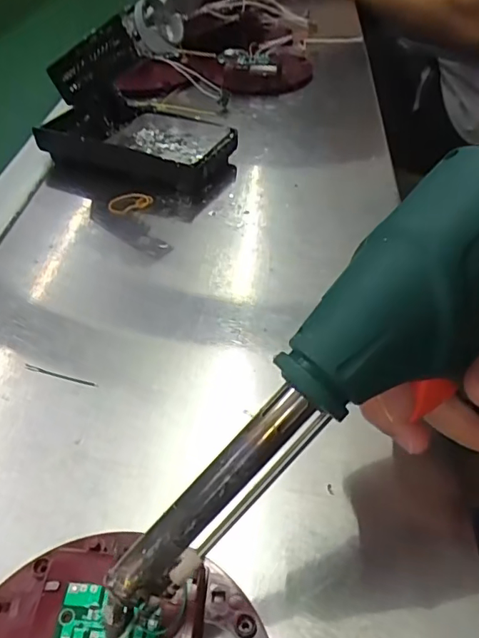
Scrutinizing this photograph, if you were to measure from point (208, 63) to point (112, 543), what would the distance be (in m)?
0.571

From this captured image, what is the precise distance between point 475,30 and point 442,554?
2.457 feet

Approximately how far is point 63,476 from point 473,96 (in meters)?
0.888

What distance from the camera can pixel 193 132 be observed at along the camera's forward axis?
47.6cm

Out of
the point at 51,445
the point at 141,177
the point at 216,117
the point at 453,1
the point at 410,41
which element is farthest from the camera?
the point at 410,41

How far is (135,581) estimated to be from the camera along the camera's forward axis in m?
0.144

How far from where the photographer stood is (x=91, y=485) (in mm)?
229

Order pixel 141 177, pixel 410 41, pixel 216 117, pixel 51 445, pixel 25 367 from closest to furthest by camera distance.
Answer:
pixel 51 445
pixel 25 367
pixel 141 177
pixel 216 117
pixel 410 41

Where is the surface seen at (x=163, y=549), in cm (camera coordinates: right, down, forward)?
(-2.2, 6.8, 14.5)

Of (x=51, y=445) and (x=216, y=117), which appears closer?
(x=51, y=445)

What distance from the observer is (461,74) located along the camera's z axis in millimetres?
842

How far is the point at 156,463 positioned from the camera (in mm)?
236

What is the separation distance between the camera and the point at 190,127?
476mm

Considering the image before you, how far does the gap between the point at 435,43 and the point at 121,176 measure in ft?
2.068

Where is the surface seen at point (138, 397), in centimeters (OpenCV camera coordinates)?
(-5.4, 4.2, 26.9)

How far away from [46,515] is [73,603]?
55 millimetres

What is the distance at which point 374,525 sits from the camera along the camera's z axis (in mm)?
262

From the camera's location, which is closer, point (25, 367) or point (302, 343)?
point (302, 343)

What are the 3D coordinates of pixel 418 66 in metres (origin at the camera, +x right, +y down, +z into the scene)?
(0.295, -0.417, 0.880)

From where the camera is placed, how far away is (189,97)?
1.804 feet

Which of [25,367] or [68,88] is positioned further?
[68,88]

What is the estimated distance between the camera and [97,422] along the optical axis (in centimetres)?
25.8

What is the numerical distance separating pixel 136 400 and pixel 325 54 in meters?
0.602
